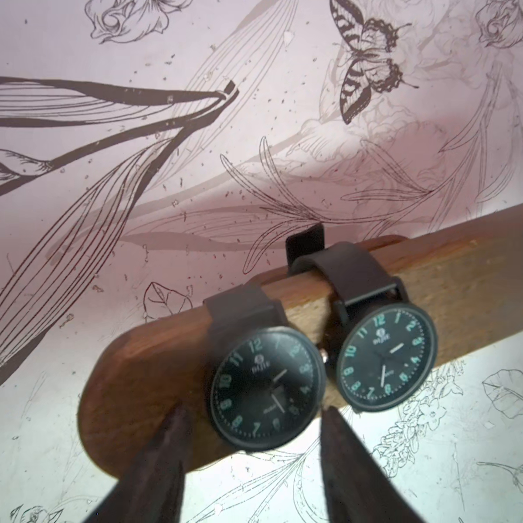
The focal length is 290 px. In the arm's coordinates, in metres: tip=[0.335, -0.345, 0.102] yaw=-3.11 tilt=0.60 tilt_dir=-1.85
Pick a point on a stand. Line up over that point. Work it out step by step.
Stand: at (484, 271)
Spot straight below the gripper: (256, 422)
Error right in the image ≈ 0.095 m
Error up in the image ≈ 0.046 m
Image right, in the arm's axes = (cos(yaw), sin(yaw)) = (cos(-3.11), sin(-3.11)) = (-1.000, -0.032)
Image up, in the arm's axes = (-sin(yaw), cos(yaw)) = (0.032, -1.000)
Move = error right × image right + error up × image up = 0.095 × (-1.000, -0.032) + 0.046 × (0.032, -1.000) = (-0.094, -0.049) m
Goal = tip + move = (0.335, -0.345) + (-0.094, -0.049) = (0.241, -0.394) m
Length of the move = √((-0.094)² + (-0.049)²) = 0.106 m
Lined up before moving (within 0.02 m)? 0.106 ≥ 0.02, so no
